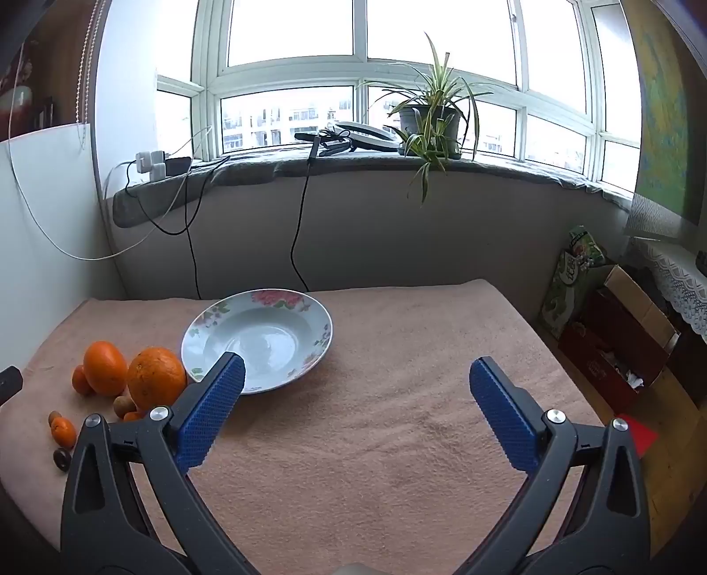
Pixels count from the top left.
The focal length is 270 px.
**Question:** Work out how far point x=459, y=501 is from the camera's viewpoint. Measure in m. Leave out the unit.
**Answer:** 0.146

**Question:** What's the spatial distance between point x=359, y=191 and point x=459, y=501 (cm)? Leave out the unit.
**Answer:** 49.1

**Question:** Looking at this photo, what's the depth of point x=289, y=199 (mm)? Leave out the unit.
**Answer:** 485

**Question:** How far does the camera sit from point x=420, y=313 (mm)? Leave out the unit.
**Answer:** 373

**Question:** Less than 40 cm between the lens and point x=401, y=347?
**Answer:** Yes.

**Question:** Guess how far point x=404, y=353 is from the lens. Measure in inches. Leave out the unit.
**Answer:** 12.0

